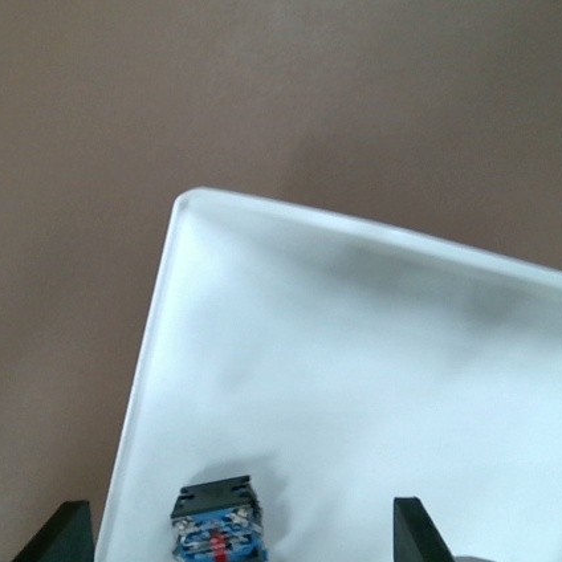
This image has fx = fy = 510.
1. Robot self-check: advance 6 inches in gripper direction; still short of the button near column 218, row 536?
nope
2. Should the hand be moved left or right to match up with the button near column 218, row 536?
left
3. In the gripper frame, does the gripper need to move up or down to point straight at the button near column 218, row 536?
down
